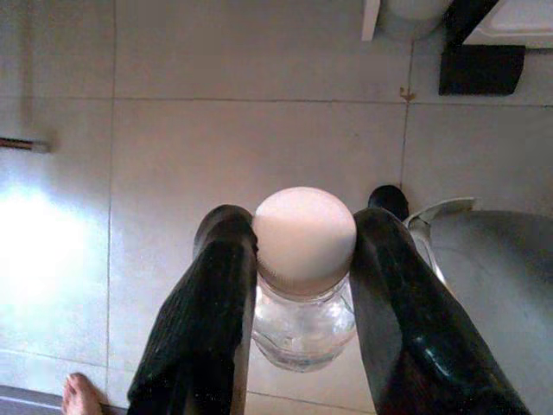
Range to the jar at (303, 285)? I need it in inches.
I'd say 3.4in.
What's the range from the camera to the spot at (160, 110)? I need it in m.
Its depth is about 0.674m.
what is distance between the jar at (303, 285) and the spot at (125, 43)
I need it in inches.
Estimated: 29.3in.
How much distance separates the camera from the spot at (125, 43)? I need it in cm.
Close to 67.8cm.
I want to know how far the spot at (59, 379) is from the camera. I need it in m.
I'd estimate 0.782m.
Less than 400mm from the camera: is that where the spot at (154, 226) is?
No.
